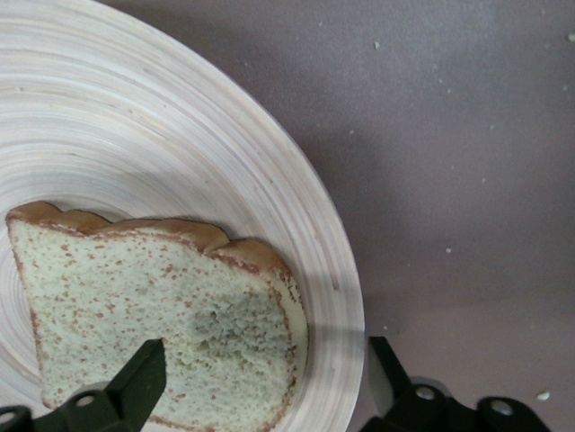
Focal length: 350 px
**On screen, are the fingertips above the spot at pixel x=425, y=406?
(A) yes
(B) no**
A

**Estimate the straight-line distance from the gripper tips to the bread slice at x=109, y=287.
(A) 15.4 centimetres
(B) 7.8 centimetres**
B

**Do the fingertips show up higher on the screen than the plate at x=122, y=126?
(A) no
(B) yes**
A

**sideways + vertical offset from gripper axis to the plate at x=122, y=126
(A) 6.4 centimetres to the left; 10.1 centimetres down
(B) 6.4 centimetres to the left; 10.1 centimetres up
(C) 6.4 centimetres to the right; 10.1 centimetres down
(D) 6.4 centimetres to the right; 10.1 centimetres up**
B

